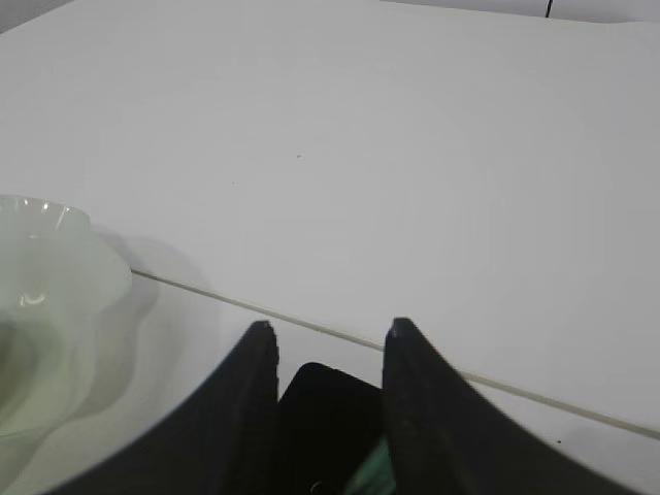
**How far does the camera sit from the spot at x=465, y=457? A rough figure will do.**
7 cm

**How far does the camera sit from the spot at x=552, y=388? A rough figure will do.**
27 cm

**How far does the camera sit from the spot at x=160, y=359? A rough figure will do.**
30 cm

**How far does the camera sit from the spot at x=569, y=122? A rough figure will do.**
48 cm

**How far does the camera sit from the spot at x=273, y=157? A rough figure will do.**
46 cm

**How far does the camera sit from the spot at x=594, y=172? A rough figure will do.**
42 cm

